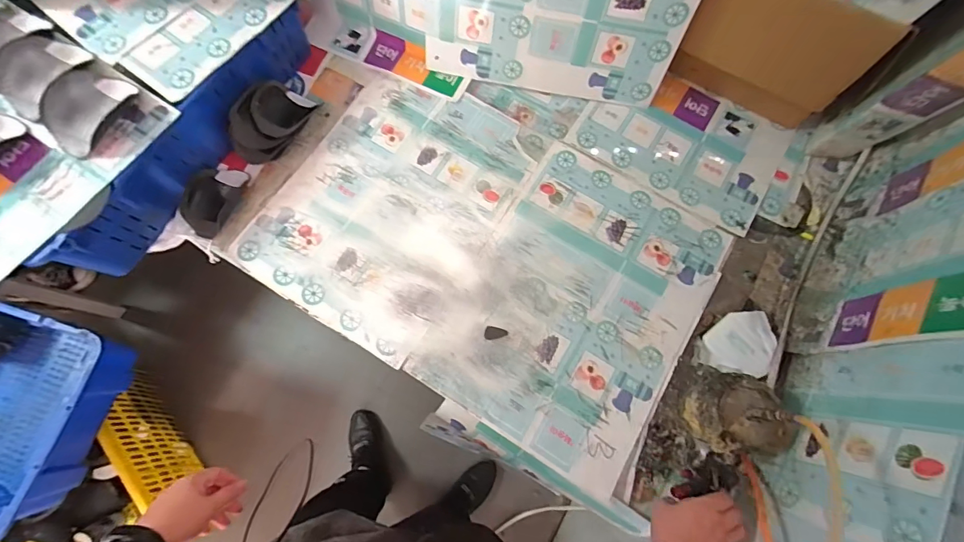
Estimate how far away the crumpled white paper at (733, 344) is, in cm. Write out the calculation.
Edge pixels: (699, 344), (778, 344)
Real size ≈ 13.6 cm
Apparent size = 778 - 699 = 79 px
Focal length ≈ 430 px
Distance from the camera = focal length * real size / apparent size = 430 * 13.6 / 79 = 74.0 cm
